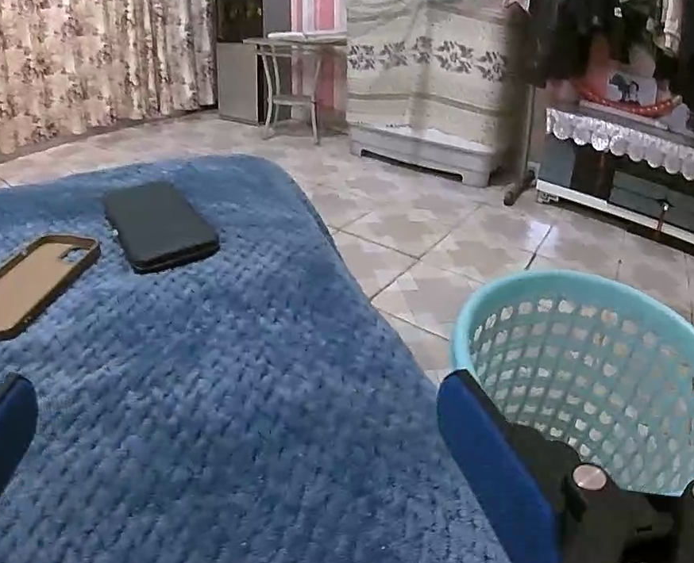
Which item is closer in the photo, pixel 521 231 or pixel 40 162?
pixel 521 231

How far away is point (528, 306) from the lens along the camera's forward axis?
0.42 metres

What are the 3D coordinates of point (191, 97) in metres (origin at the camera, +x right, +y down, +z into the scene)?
(-0.966, -1.184, 2.857)

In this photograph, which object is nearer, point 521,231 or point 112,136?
point 521,231

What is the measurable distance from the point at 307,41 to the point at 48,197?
201.3 cm

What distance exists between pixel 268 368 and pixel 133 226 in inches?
8.60

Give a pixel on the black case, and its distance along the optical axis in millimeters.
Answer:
[159, 227], 422 millimeters

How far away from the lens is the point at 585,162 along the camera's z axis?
182.3 cm

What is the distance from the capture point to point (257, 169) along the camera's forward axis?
0.58 metres

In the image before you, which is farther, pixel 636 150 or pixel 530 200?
pixel 530 200

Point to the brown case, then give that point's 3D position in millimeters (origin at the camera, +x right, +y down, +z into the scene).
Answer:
[26, 285], at (-261, 8, 341)

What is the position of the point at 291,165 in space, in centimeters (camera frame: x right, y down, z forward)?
(-24.4, -52.8, 217.2)

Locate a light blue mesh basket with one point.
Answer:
[598, 369]

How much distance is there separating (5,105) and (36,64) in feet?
0.91

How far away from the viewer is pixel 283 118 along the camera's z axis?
2.77 meters

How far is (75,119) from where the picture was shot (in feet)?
7.63

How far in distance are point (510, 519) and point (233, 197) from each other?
1.532 ft

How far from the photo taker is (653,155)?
1626mm

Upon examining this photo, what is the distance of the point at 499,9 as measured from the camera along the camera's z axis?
1.65 meters

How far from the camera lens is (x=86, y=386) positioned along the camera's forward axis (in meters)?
0.26
